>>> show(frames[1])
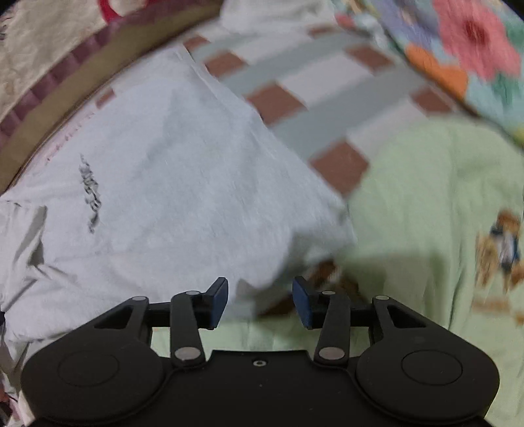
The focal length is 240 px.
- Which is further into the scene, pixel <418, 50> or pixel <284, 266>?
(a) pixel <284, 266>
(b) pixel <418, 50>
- b
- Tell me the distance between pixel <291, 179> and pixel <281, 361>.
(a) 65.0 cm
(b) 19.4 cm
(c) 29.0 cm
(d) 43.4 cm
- b
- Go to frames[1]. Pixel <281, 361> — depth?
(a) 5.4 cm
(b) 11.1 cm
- a
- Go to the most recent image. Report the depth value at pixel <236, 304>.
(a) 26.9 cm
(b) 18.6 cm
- b
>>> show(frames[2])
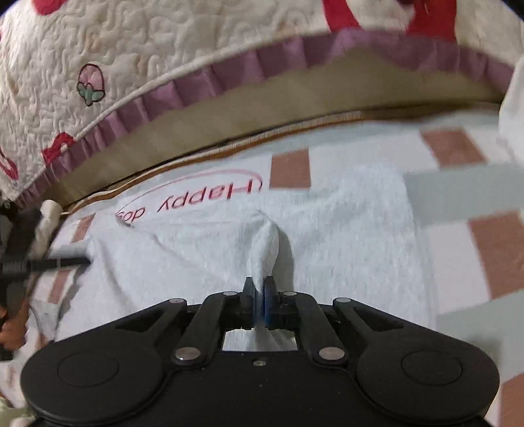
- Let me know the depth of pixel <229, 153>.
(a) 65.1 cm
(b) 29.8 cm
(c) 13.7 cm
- b
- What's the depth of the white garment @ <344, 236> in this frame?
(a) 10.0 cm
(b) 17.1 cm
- b
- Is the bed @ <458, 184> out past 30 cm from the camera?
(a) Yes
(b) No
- b
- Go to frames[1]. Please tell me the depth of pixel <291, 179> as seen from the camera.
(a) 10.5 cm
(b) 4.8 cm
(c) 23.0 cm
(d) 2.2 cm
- c
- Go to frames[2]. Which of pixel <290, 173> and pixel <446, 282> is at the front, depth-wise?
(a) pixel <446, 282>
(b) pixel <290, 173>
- a
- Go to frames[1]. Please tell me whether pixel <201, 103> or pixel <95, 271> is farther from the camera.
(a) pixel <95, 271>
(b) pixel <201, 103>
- b
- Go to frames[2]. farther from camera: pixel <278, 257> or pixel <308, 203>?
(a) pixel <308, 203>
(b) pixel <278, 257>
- a
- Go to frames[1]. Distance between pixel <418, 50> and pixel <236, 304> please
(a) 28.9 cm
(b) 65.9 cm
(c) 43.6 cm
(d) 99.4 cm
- c
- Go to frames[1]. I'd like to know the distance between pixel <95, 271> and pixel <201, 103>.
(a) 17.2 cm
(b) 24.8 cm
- b
